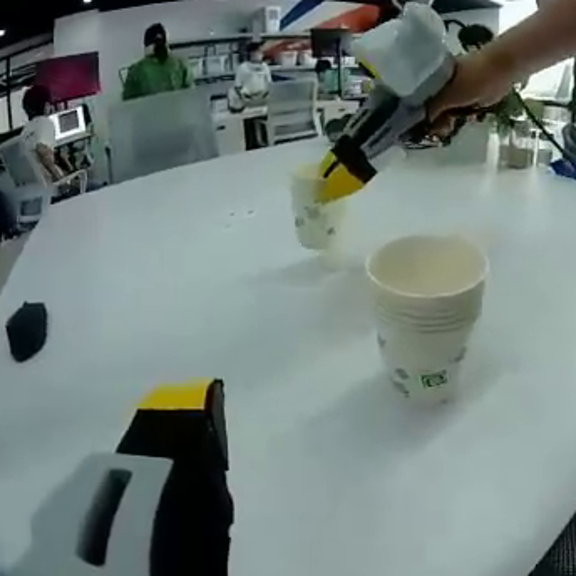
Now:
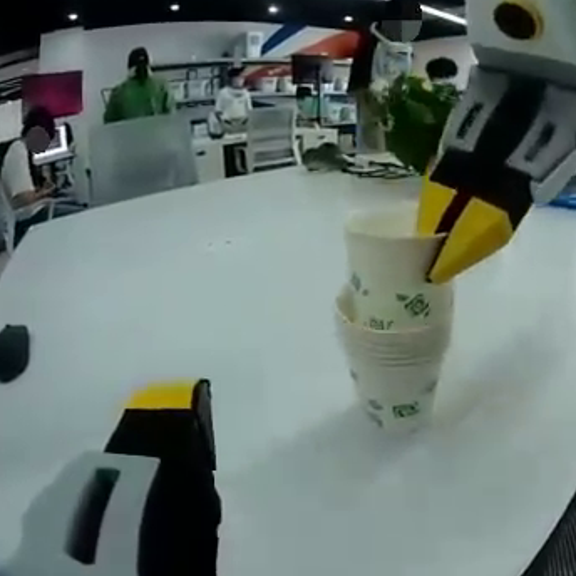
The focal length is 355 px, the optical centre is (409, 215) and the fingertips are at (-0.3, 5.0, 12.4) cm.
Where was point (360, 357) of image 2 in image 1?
[389, 323]
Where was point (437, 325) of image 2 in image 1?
[467, 291]
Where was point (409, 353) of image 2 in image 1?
[439, 319]
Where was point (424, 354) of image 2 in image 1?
[453, 320]
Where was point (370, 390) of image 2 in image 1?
[398, 359]
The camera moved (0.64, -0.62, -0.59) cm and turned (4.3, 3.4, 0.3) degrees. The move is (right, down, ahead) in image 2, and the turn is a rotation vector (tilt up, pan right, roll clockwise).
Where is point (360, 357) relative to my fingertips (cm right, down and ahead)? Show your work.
Same point in image 1: (389, 323)
Lens distortion: small
With the camera's turn undone = (389, 323) rotated by (-4.3, -3.4, -0.3) degrees = (368, 354)
Parallax in x = 368 - 360 = 8 px, too small to triangulate
Depth by eye ~ 19.5 cm
Right of the camera ~ -2.8 cm
Down from the camera ~ 8.4 cm
From the fingertips = (right, down, depth) - fingertips = (-2.8, 8.4, 19.5) - (-0.3, 5.0, 12.4) = (-2.5, 3.4, 7.1) cm
Between the fingers? no
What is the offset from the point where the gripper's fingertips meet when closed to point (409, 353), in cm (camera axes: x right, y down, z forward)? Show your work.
Same point in image 1: (439, 319)
Lens distortion: too large to triangulate
Depth by eye ~ 18.9 cm
Right of the camera ~ 0.0 cm
Down from the camera ~ 7.8 cm
From the fingertips = (right, down, depth) - fingertips = (0.0, 7.8, 18.9) - (-0.3, 5.0, 12.4) = (0.3, 2.8, 6.5) cm
Between the fingers? no
